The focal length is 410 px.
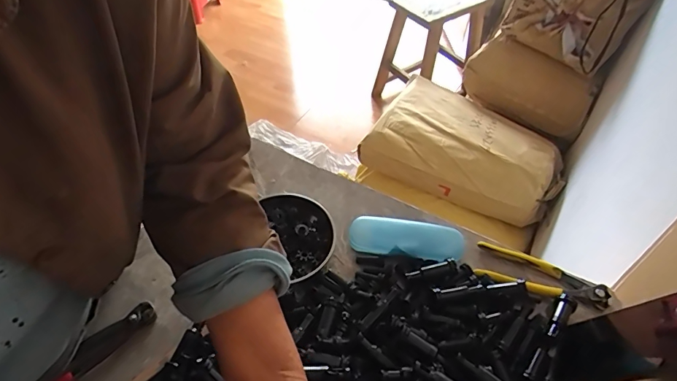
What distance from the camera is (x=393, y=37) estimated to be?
200.1 cm

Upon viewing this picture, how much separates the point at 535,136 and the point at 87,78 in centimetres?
151.4

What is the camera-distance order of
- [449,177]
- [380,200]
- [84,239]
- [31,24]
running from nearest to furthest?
1. [31,24]
2. [84,239]
3. [380,200]
4. [449,177]

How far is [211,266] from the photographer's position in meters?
0.32

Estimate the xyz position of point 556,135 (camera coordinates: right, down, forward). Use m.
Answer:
(0.823, -0.208, 1.561)

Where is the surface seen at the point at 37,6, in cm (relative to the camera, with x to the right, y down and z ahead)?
(-12.5, -7.7, 17.2)

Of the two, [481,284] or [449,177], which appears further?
[449,177]

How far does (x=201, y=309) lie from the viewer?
0.32 m

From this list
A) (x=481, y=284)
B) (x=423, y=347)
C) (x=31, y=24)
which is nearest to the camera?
(x=31, y=24)

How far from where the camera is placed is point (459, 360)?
0.44 meters

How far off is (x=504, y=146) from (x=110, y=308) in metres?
1.23

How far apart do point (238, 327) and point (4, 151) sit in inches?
7.55

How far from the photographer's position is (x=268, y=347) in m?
0.32

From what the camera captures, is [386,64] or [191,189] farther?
[386,64]

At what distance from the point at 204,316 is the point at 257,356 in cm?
5.2

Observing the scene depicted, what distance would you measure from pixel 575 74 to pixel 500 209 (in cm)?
55.6

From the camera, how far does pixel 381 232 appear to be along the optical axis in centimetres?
56.2

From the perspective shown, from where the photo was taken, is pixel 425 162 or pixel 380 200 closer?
pixel 380 200

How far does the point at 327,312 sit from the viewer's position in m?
0.47

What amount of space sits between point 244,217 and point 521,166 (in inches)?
46.71

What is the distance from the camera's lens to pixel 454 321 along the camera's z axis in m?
0.49

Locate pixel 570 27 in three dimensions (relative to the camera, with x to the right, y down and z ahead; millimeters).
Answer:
(764, -536, 1363)

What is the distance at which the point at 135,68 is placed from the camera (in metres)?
0.23
